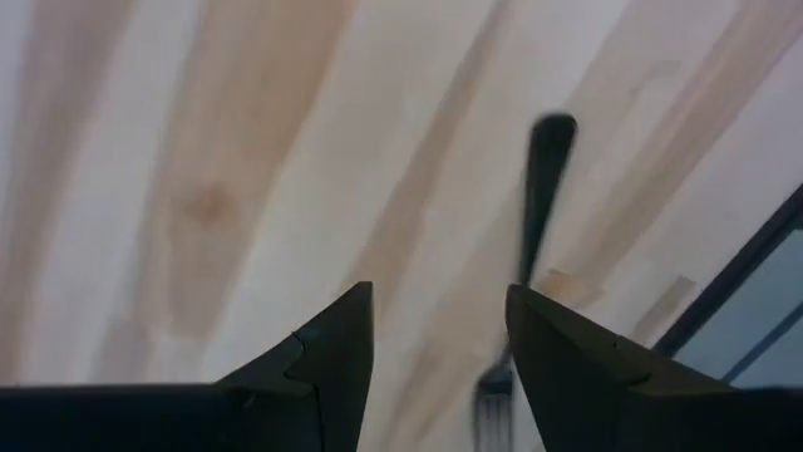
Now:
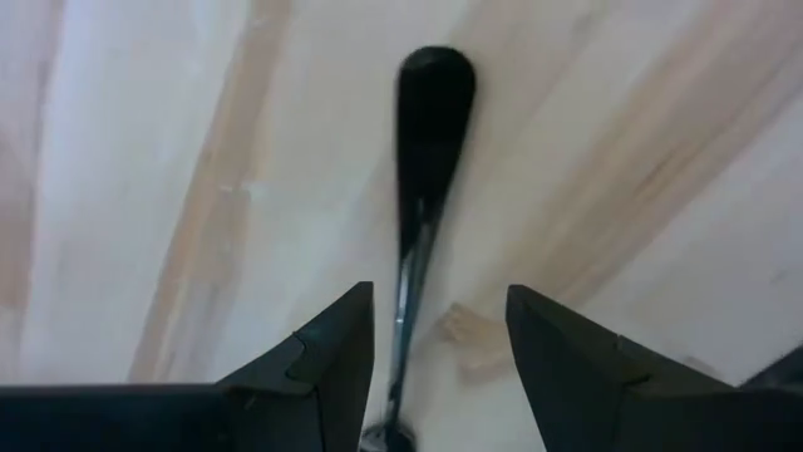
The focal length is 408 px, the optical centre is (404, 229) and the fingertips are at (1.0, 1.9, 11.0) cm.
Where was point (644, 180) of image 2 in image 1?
[661, 173]
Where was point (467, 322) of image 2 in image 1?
[559, 280]
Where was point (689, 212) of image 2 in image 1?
[682, 188]
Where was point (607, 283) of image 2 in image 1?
[638, 238]
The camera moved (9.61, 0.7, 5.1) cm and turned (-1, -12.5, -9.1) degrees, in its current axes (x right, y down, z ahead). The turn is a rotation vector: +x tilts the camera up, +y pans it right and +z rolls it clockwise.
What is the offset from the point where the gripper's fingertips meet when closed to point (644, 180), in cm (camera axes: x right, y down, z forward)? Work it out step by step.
Same point in image 1: (661, 173)
Lens distortion: small
Corrected for the turn = (661, 173) rotated by (1, 12.5, 9.1) degrees = (816, 212)
Disparity in x = 816 − 644 = 172 px
Pixels from centre = 816 − 404 = 412 px
Depth = (focal length × move right − pixels from centre × move ahead) / disparity = (408 × 9.61 − 412 × 5.1) / 172 = (3920.88 − 2101.2) / 172 = 1819.68 / 172 = 10.6 cm
Right of the camera = (x − centre x) × depth / focal length = (644 − 404) × 10.6 / 408 = 6.2 cm
Down from the camera = (y − centre y) × depth / focal length = (180 − 229) × 10.6 / 408 = -1.3 cm
From the fingertips = (right, down, depth) − fingertips = (6.2, -1.3, 10.6) − (1.0, 1.9, 11.0) = (5.2, -3.2, -0.4) cm
Would the fingertips close on that exact spot? no
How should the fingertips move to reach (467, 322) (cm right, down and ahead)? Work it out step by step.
Same point in image 1: (559, 280)
Lens distortion: small
Corrected for the turn = (559, 280) rotated by (1, 12.5, 9.1) degrees = (660, 312)
Disparity in x = 660 − 467 = 193 px
Pixels from centre = 660 − 404 = 256 px
Depth = (focal length × move right − pixels from centre × move ahead) / disparity = (408 × 9.61 − 256 × 5.1) / 193 = (3920.88 − 1305.6) / 193 = 2615.28 / 193 = 13.6 cm
Right of the camera = (x − centre x) × depth / focal length = (467 − 404) × 13.6 / 408 = 2.1 cm
Down from the camera = (y − centre y) × depth / focal length = (322 − 229) × 13.6 / 408 = 3.1 cm
From the fingertips = (right, down, depth) − fingertips = (2.1, 3.1, 13.6) − (1.0, 1.9, 11.0) = (1.1, 1.2, 2.6) cm
Would the fingertips close on that exact spot? no
